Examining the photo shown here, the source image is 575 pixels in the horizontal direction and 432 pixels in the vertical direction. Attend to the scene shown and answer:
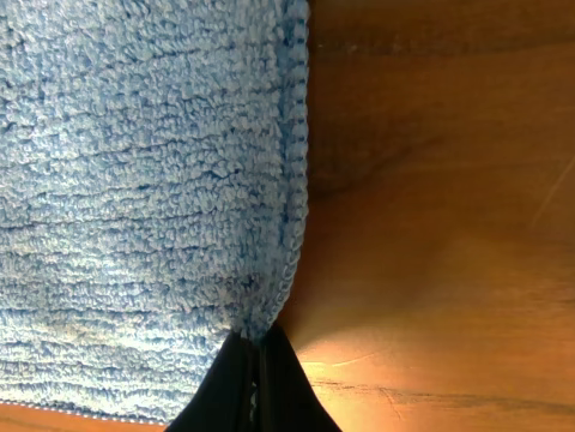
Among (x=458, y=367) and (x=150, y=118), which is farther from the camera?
(x=458, y=367)

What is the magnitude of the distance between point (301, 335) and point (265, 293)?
0.02 meters

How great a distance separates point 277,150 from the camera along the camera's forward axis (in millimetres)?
73

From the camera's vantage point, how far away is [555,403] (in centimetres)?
9.6

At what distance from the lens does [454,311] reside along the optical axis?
0.290 ft

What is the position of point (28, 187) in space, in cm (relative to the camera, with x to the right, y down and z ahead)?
(-5.6, -0.6, 7.9)

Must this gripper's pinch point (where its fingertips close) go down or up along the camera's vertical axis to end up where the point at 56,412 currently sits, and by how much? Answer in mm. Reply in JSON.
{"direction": "down", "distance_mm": 26}

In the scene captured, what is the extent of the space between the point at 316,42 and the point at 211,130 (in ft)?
0.08

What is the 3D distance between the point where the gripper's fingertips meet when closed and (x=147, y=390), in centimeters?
3.0

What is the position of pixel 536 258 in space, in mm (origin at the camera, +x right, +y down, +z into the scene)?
(49, 8, 81)

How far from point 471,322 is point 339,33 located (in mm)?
67

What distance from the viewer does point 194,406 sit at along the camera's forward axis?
63 mm

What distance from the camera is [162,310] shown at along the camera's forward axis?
86mm

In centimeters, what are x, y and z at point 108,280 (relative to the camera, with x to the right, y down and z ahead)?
(-4.1, 1.5, 8.5)

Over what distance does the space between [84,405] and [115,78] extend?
0.09m

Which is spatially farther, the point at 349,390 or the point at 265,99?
the point at 349,390

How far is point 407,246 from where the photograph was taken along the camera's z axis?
8.3cm

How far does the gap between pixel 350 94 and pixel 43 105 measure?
0.193 feet

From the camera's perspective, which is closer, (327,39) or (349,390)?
(327,39)

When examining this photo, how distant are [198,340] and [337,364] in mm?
35

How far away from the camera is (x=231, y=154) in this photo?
0.07 m

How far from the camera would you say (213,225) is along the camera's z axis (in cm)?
7.8

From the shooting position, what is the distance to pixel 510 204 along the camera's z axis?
0.252ft

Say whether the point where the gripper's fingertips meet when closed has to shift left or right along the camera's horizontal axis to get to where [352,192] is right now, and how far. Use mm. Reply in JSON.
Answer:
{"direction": "right", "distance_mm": 21}

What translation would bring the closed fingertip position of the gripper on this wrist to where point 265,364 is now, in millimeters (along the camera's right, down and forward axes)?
(4, -5, -18)
